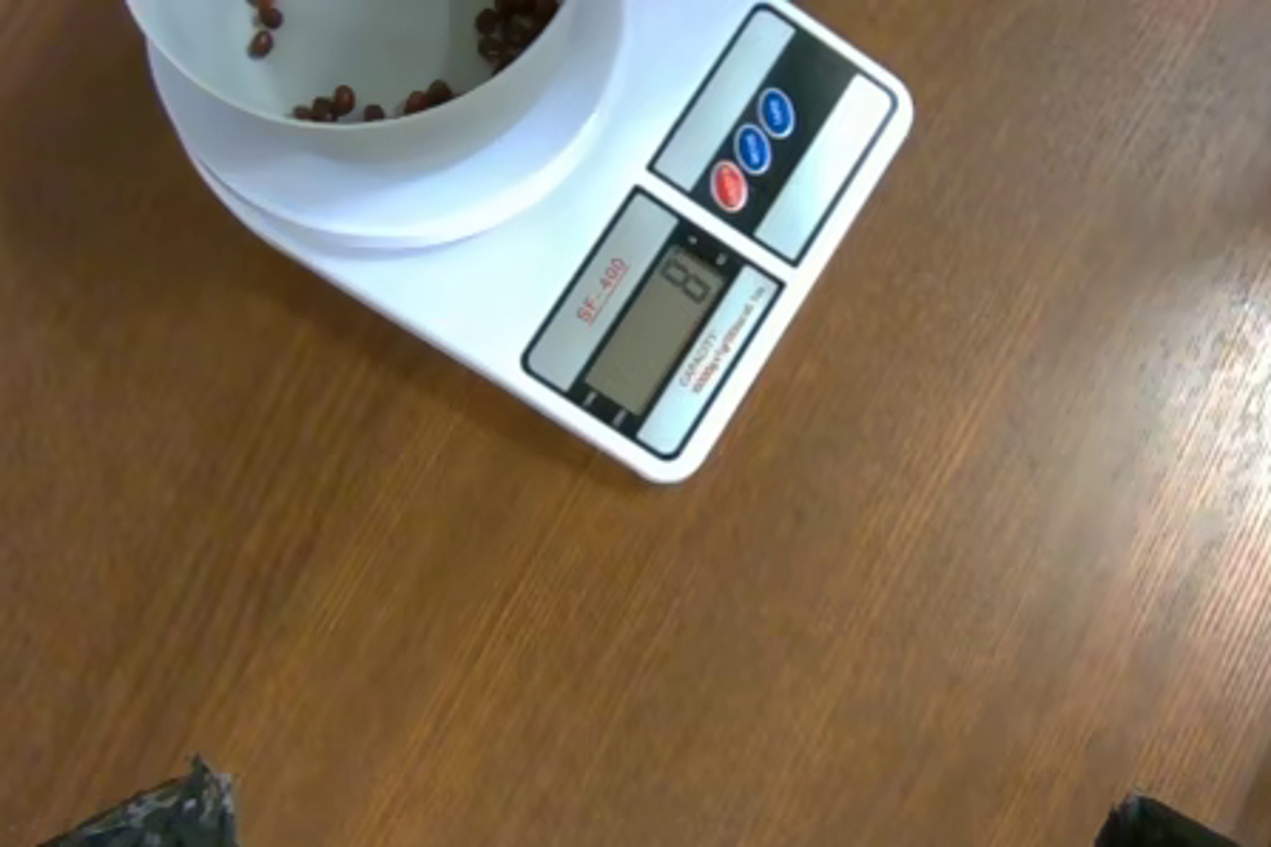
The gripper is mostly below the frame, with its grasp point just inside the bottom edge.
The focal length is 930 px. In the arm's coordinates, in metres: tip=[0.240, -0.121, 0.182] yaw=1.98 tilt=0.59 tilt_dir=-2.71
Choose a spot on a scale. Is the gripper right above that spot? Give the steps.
Scale: pixel (598, 254)
Spot straight below the gripper: (681, 707)
Gap right in the picture: about -0.026 m
Gap up in the picture: about 0.136 m
Picture right, in the arm's axes = (cos(yaw), sin(yaw)) = (cos(1.98), sin(1.98)) = (-0.398, 0.917)
Picture up, in the arm's axes = (-sin(yaw), cos(yaw)) = (-0.917, -0.398)
Move = gap right * picture right + gap up * picture up = -0.026 * (-0.398, 0.917) + 0.136 * (-0.917, -0.398) = (-0.114, -0.078) m
Goal = tip + move = (0.240, -0.121) + (-0.114, -0.078) = (0.126, -0.199) m
Length of the move = sqrt((-0.114)^2 + (-0.078)^2) = 0.138 m
Lined up (within 0.02 m)? 0.138 >= 0.02, so no
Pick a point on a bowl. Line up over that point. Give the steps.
Bowl: pixel (376, 46)
Spot straight below the gripper: (681, 707)
Gap right in the picture: about -0.090 m
Gap up in the picture: about 0.189 m
Picture right, in the arm's axes = (cos(yaw), sin(yaw)) = (cos(1.98), sin(1.98)) = (-0.398, 0.917)
Picture up, in the arm's axes = (-sin(yaw), cos(yaw)) = (-0.917, -0.398)
Move = gap right * picture right + gap up * picture up = -0.090 * (-0.398, 0.917) + 0.189 * (-0.917, -0.398) = (-0.137, -0.158) m
Goal = tip + move = (0.240, -0.121) + (-0.137, -0.158) = (0.103, -0.279) m
Length of the move = sqrt((-0.137)^2 + (-0.158)^2) = 0.209 m
Already lined up (within 0.02 m)? 0.209 >= 0.02, so no
